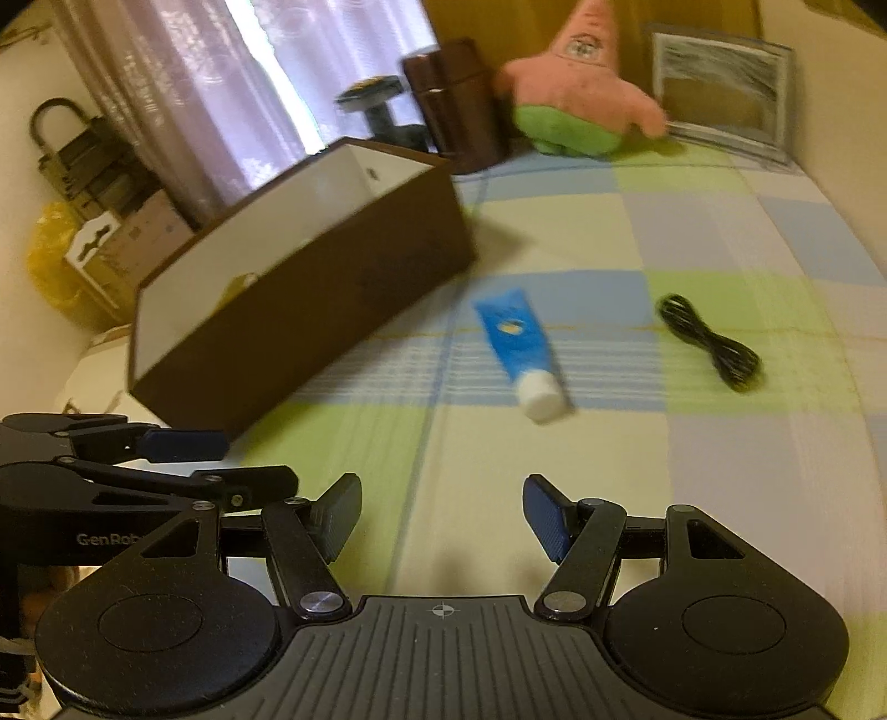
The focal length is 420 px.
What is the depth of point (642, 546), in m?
0.079
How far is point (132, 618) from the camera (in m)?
0.042
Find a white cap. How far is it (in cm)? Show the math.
Pixel: (540, 396)
Endpoints: (531, 370), (548, 420)
Size in the image = sqrt((548 - 531)^2 + (420 - 370)^2) = 53 px
True size ≈ 3.6 cm
Distance from the camera = focal length * true size / size in the image = 420 * 3.6 / 53 = 28.5 cm
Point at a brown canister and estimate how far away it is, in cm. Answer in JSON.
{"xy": [455, 105], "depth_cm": 45.8}
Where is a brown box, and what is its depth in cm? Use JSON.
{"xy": [311, 309], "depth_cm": 33.4}
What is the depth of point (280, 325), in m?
0.326
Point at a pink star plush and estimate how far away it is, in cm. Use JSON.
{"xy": [576, 99], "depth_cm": 39.2}
